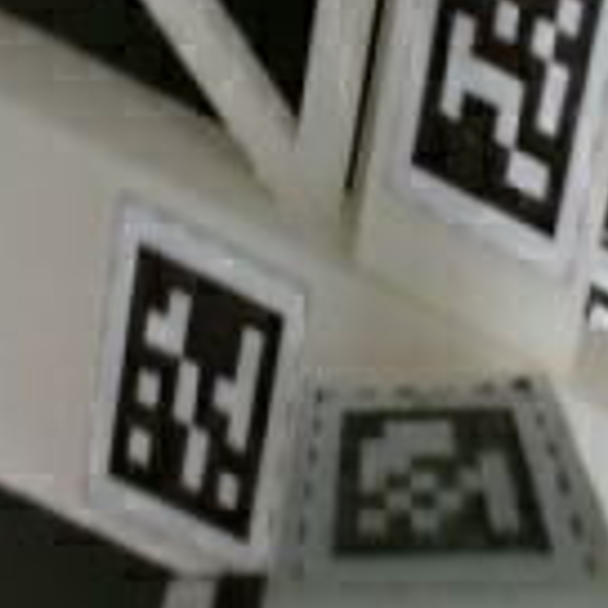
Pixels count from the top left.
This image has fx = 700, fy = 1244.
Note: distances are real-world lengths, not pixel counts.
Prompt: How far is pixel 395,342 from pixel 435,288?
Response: About 7 mm, straight-line.

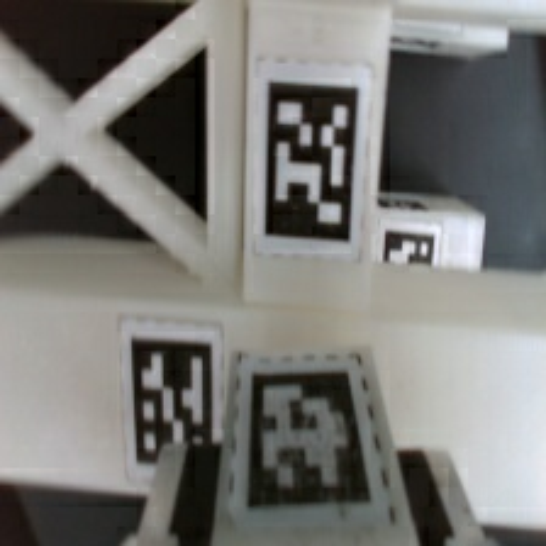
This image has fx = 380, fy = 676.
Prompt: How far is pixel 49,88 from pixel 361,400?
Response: About 99 mm, straight-line.

